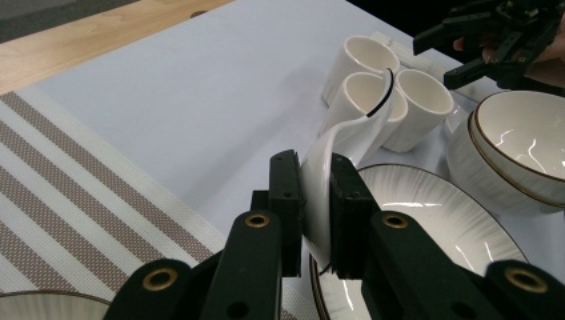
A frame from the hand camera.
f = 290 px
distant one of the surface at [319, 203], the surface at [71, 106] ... The surface at [71, 106].
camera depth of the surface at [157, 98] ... 28 cm.
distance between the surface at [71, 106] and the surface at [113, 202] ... 10 cm.
